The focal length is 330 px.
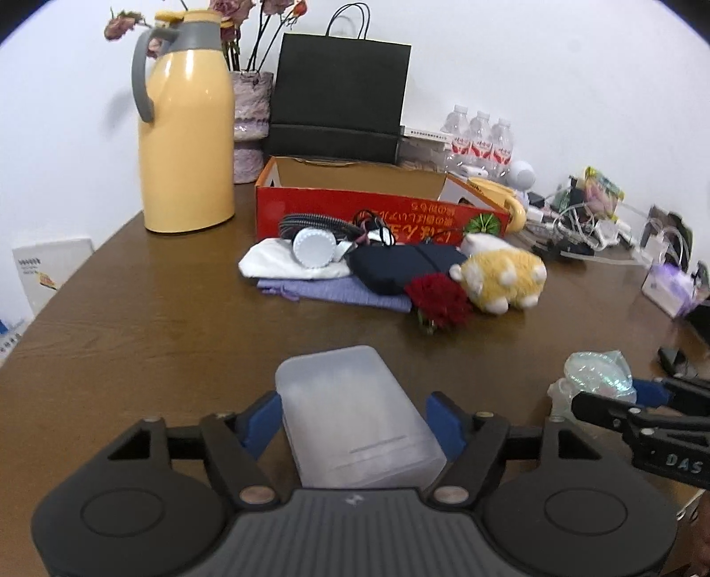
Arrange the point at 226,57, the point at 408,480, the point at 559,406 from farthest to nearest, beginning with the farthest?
the point at 226,57, the point at 559,406, the point at 408,480

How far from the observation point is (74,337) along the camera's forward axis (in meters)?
0.21

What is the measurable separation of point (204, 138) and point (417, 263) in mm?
299

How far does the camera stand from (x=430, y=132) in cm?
53.8

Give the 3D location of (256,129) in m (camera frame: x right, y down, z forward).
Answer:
(-0.190, -0.362, 0.535)

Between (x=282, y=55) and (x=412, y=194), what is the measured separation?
1.225 feet

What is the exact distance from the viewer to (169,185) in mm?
339

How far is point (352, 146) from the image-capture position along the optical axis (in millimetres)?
581

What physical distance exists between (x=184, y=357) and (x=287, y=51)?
1.894 ft

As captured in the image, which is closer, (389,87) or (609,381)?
(609,381)

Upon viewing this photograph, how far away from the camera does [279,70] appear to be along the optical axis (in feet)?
1.55

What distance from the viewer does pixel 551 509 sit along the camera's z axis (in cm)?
4.8

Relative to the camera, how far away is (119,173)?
611 millimetres

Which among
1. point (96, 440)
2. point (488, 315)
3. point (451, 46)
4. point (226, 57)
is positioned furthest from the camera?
point (451, 46)

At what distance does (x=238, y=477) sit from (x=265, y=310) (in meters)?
0.22

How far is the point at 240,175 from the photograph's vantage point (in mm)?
589

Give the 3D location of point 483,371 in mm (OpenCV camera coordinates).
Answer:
(100, 41, 242)

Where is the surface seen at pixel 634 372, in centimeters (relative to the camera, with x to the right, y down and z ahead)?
(30.5, 5.8, 25.9)

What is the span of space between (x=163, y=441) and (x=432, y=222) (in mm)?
372

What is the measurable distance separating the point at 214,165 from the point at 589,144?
0.97m

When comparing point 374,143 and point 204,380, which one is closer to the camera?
point 204,380

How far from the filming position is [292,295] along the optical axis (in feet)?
0.93

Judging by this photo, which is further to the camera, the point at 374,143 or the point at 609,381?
the point at 374,143
